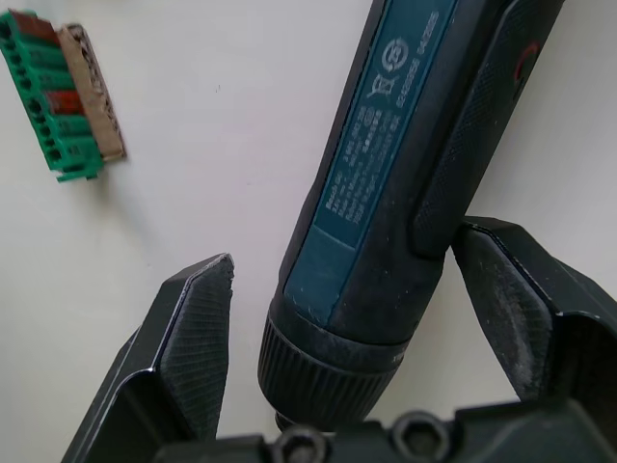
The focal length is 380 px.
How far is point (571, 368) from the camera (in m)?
0.06
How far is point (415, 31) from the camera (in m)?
0.07
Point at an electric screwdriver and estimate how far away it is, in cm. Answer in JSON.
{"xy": [442, 68], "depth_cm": 7.2}
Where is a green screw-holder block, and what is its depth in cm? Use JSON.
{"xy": [33, 55], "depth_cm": 11.3}
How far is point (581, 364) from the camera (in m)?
0.06
